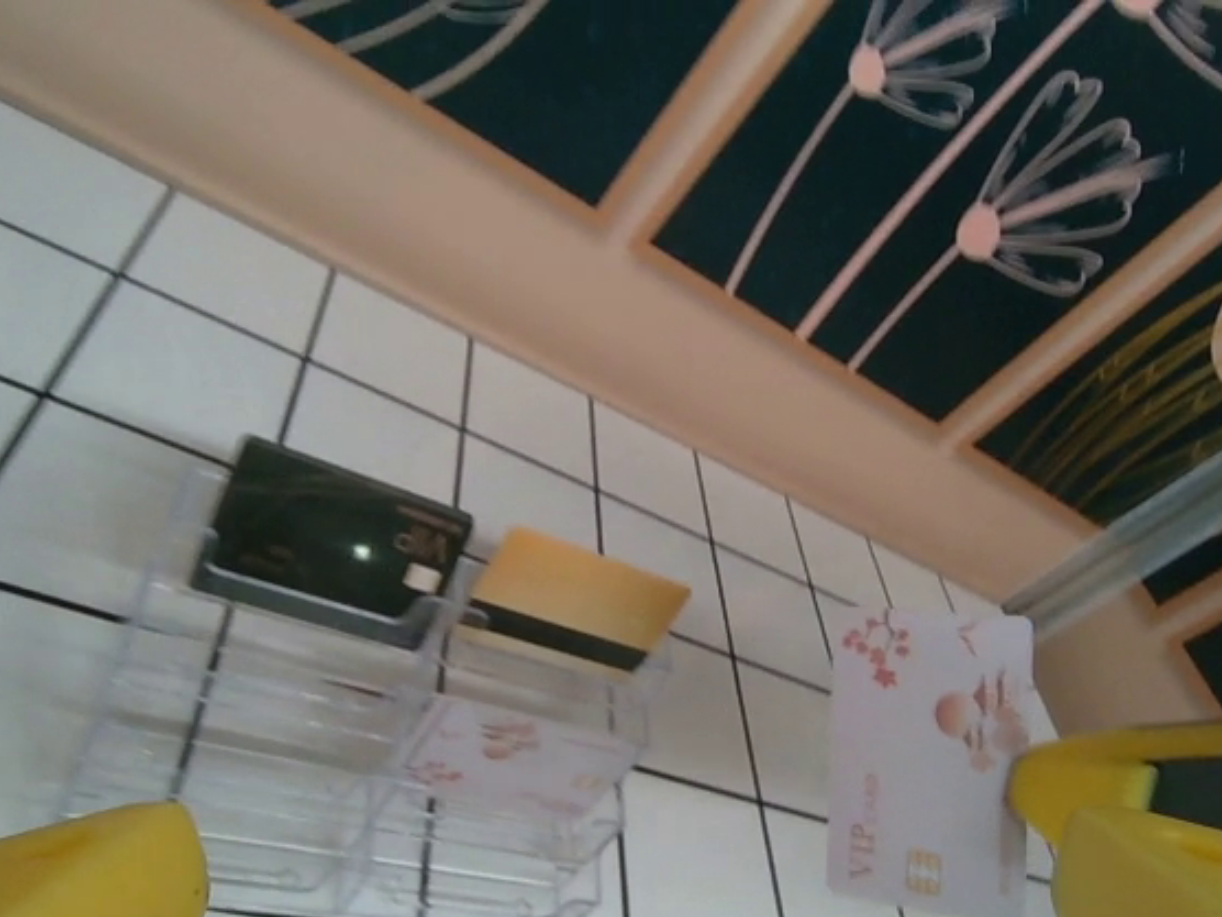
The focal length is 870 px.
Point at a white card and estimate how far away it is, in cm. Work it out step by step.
Pixel: (930, 759)
Endpoints: (925, 907), (933, 617)
Span in pixels = √((933 - 925)² + (907 - 617)²) = 290 px
Real span ≈ 8.0 cm
Depth = focal length · real span / span in pixels = 870 · 8.0 / 290 = 24.0 cm
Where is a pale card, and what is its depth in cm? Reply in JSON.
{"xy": [495, 750], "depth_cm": 33.3}
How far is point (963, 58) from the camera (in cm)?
52.4
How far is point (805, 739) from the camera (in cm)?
54.8
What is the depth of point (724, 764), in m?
0.491
